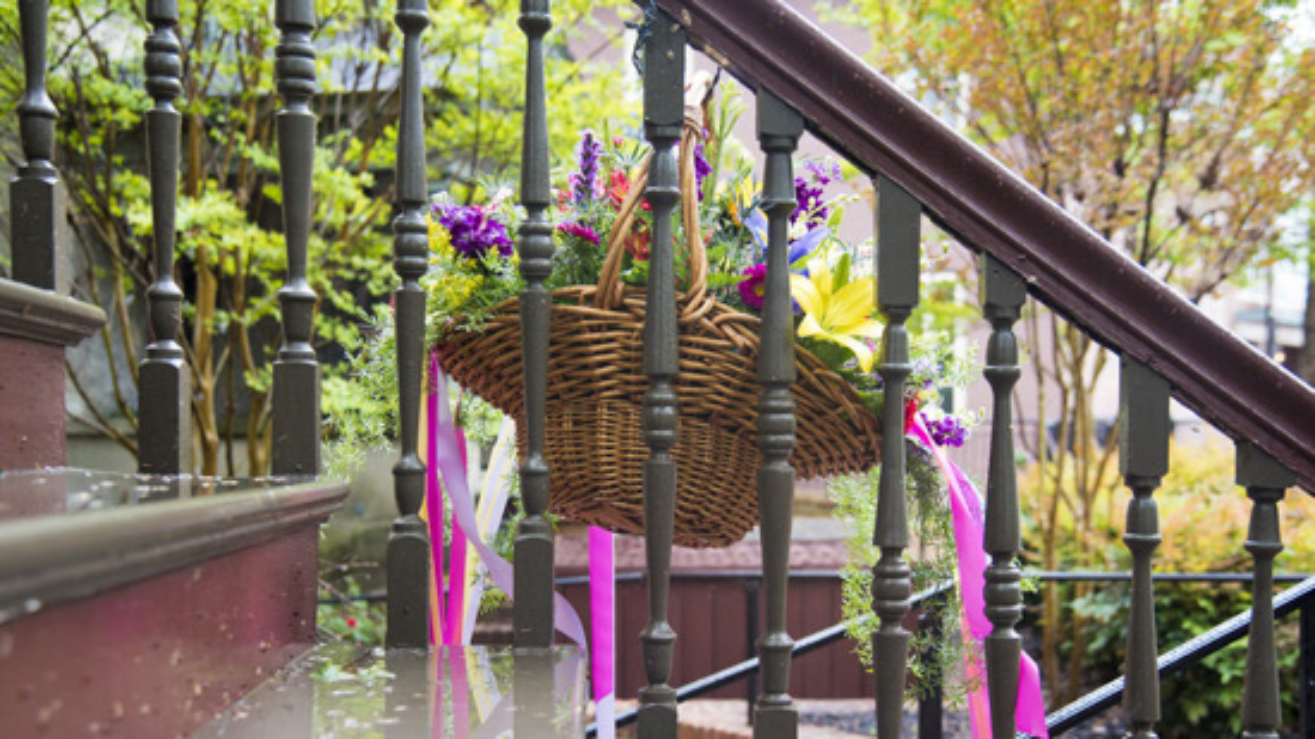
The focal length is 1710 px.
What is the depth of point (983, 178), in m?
1.481
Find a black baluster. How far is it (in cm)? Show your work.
Pixel: (1000, 496)
Opposite edges: (991, 257), (1000, 735)
Size in pixels = √((1000 − 991)² + (735 − 257)²) = 478 px
Actual size ≈ 41.6 cm
Depth = focal length × actual size ÷ size in pixels = 1710 × 41.6 ÷ 478 = 148.8 cm
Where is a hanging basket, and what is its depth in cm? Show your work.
Pixel: (622, 383)
Opposite edges: (450, 336), (861, 469)
Size in pixels = √((861 − 450)² + (469 − 336)²) = 432 px
Actual size ≈ 38.7 cm
Depth = focal length × actual size ÷ size in pixels = 1710 × 38.7 ÷ 432 = 153.2 cm
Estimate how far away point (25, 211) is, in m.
1.612
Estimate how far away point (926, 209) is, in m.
1.499
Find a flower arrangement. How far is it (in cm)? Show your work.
Pixel: (732, 281)
Opposite edges: (445, 194), (967, 434)
Size in pixels = √((967 − 445)² + (434 − 194)²) = 575 px
Actual size ≈ 52.7 cm
Depth = focal length × actual size ÷ size in pixels = 1710 × 52.7 ÷ 575 = 156.7 cm
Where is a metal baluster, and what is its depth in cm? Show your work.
Pixel: (661, 364)
Opposite edges: (653, 737), (661, 13)
Size in pixels = √((661 − 653)² + (737 − 13)²) = 724 px
Actual size ≈ 62.7 cm
Depth = focal length × actual size ÷ size in pixels = 1710 × 62.7 ÷ 724 = 148.1 cm
